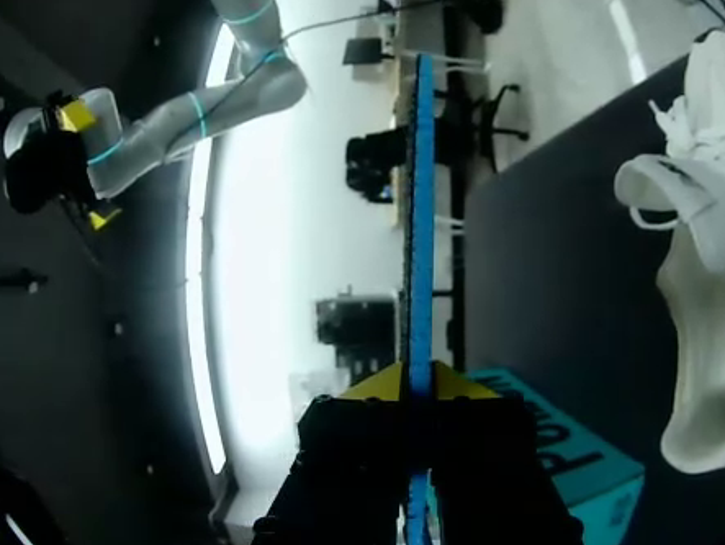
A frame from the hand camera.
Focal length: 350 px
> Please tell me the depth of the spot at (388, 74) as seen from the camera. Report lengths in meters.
3.05 m
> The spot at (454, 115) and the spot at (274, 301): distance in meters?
2.25 m
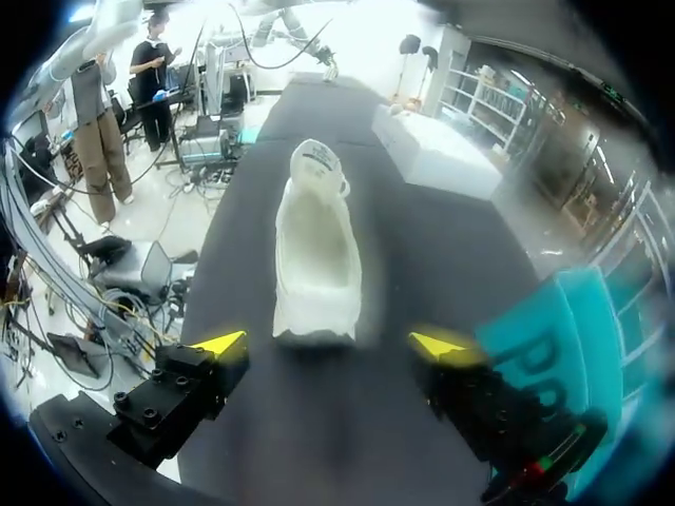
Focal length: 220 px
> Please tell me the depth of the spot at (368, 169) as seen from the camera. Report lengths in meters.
0.49 m
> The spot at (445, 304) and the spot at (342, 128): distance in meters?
0.63 m
